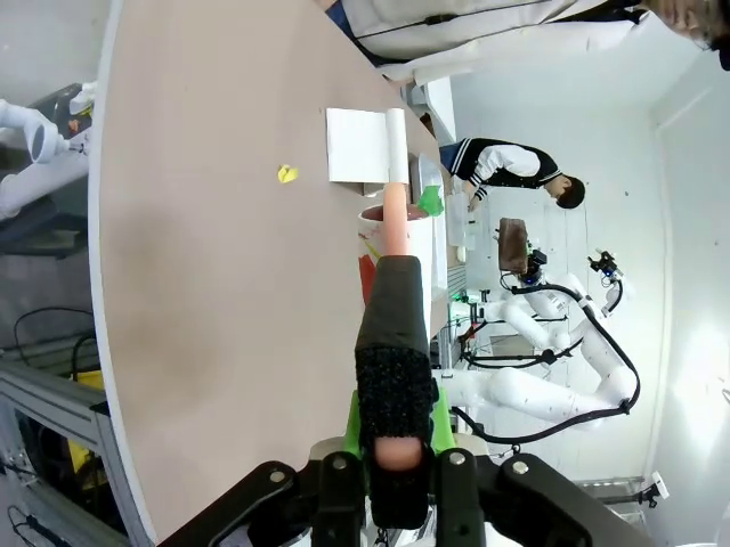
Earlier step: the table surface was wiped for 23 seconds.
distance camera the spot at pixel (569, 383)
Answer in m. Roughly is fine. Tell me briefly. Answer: Estimated at 3.6 metres.
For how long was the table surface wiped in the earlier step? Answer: 23 seconds
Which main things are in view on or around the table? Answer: White sheet, small yellow object, round container, green item, red item, robot arms, people
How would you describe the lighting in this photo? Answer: The scene is brightly lit, with a strong glare on the white wall at the right.
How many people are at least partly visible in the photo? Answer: Two people
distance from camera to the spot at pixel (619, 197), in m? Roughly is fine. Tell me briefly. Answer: Roughly 3.4 metres from the viewpoint.
